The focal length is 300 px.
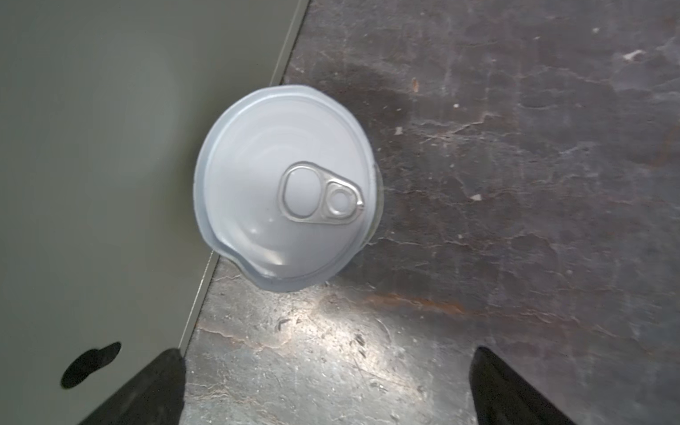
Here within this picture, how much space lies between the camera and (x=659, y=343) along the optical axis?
0.146 metres

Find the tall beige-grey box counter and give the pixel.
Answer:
(46, 129)

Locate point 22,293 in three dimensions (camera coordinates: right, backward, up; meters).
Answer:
(-0.097, -0.088, -0.023)

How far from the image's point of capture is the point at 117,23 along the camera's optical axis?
8.4 centimetres

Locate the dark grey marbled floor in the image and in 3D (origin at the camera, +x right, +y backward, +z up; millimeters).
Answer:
(555, 176), at (107, -153, 17)

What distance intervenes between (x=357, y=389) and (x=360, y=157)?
0.127 metres

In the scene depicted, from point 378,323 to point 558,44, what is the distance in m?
0.164

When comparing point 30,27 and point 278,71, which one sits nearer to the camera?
point 30,27

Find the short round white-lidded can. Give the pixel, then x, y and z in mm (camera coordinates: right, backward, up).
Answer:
(284, 189), at (-22, -115, 9)

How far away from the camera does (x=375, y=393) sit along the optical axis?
6.67 inches

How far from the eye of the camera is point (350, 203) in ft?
0.365

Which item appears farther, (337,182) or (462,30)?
(462,30)

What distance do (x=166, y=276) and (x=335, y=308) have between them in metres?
0.091

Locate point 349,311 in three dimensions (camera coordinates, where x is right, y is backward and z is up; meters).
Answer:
(0.005, -0.172, -0.052)

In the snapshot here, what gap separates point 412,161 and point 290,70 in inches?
3.55

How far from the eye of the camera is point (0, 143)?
0.069 meters

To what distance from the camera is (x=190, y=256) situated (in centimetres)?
15.9

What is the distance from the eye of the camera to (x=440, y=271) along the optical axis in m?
0.163

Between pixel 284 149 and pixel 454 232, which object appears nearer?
pixel 284 149

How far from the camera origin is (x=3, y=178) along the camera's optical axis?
73 millimetres
